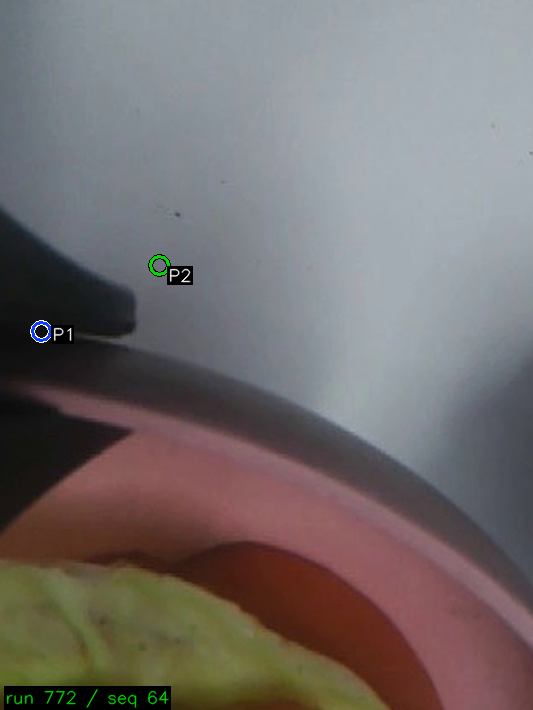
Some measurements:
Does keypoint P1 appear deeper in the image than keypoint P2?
No.
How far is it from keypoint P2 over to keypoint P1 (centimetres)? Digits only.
19.0
